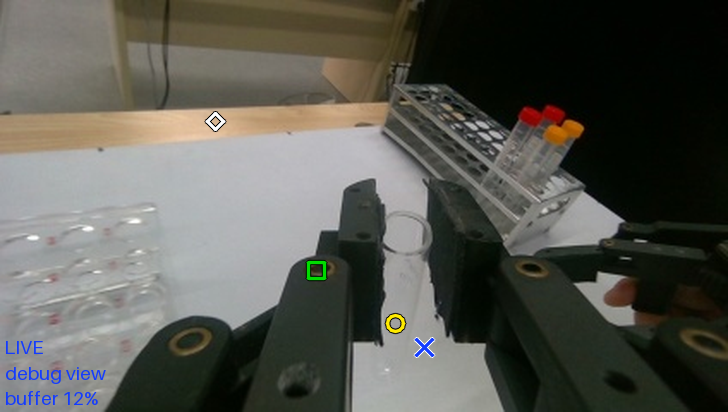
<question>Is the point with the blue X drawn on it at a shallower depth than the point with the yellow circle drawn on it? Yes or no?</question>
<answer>no</answer>
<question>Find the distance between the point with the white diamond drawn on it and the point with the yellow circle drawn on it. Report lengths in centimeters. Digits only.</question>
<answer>43.5</answer>
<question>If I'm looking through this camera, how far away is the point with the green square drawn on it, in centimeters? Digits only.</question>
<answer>7.5</answer>
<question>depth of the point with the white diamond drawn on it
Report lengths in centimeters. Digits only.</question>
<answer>47.9</answer>
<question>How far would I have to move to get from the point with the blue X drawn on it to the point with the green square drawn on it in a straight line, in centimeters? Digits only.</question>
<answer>24.3</answer>
